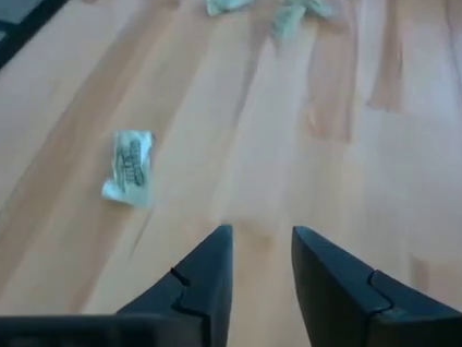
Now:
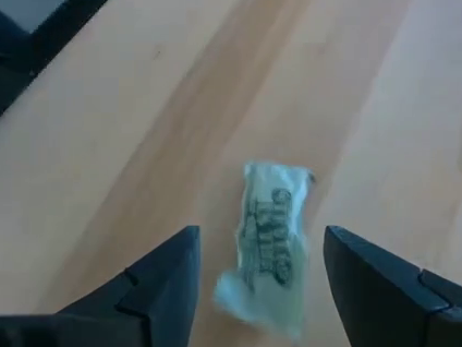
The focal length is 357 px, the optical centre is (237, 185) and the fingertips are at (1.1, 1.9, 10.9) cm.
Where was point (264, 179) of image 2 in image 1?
[125, 137]
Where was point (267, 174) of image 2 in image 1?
[127, 134]
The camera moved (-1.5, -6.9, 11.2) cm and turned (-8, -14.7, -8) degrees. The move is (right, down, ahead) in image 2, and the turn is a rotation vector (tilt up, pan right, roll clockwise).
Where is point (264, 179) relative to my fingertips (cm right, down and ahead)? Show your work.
In image 1: (125, 137)
Lens distortion: small
Without the rotation = (125, 137) rotated by (8, 14.7, 8) degrees = (229, 79)
Disparity in y = 79 - 179 = -100 px
Pixels from centre = 79 - 185 = -106 px
Depth = (focal length × move down - pixels from centre × move ahead) / disparity = (357 × (-6.9) - (-106) × 11.2) / (-100) = (-2463.3 - (-1187.2)) / (-100) = -1276.1 / (-100) = 12.8 cm
Right of the camera = (x - centre x) × depth / focal length = (264 - 237) × 12.8 / 357 = 1.0 cm
Down from the camera = (y - centre y) × depth / focal length = (179 - 185) × 12.8 / 357 = -0.2 cm
Offset = (right, down, depth) - fingertips = (1.0, -0.2, 12.8) - (1.1, 1.9, 10.9) = (-0.1, -2.1, 1.9) cm
Between the fingers? no
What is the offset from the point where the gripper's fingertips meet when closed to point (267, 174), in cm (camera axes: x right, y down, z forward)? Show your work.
In image 1: (127, 134)
Lens distortion: small
Without the rotation = (127, 134) rotated by (8, 14.7, 8) degrees = (231, 76)
Disparity in y = 76 - 174 = -98 px
Pixels from centre = 76 - 185 = -109 px
Depth = (focal length × move down - pixels from centre × move ahead) / disparity = (357 × (-6.9) - (-109) × 11.2) / (-98) = (-2463.3 - (-1220.8)) / (-98) = -1242.5 / (-98) = 12.7 cm
Right of the camera = (x - centre x) × depth / focal length = (267 - 237) × 12.7 / 357 = 1.1 cm
Down from the camera = (y - centre y) × depth / focal length = (174 - 185) × 12.7 / 357 = -0.4 cm
Offset = (right, down, depth) - fingertips = (1.1, -0.4, 12.7) - (1.1, 1.9, 10.9) = (0.0, -2.3, 1.8) cm
Between the fingers? no
